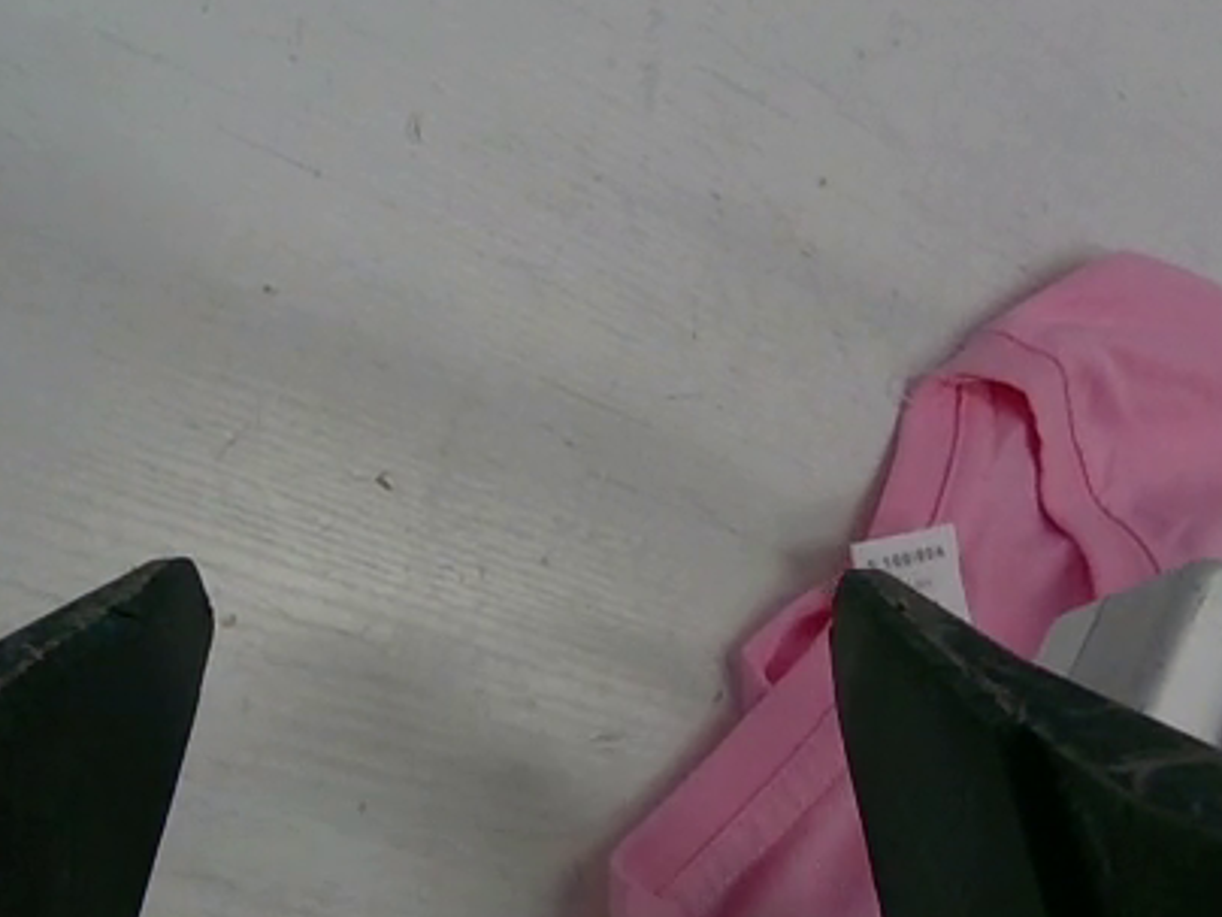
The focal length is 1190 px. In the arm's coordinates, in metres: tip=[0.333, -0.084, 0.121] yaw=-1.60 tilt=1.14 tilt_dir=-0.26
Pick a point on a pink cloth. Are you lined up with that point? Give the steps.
Pink cloth: at (1138, 425)
Where the gripper would land if lowered vertically: (301, 634)
Offset right in the picture ≈ 0.228 m
Offset up in the picture ≈ 0.064 m
Picture right, in the arm's axes = (cos(yaw), sin(yaw)) = (cos(-1.60), sin(-1.60)) = (-0.029, -1.000)
Picture up, in the arm's axes = (-sin(yaw), cos(yaw)) = (1.000, -0.029)
Move = offset right × picture right + offset up × picture up = 0.228 × (-0.029, -1.000) + 0.064 × (1.000, -0.029) = (0.057, -0.230) m
Target = tip + move = (0.333, -0.084) + (0.057, -0.230) = (0.390, -0.314) m
Length of the move = √(0.057² + (-0.230)²) = 0.237 m
Lined up (within 0.02 m)? 0.237 ≥ 0.02, so no
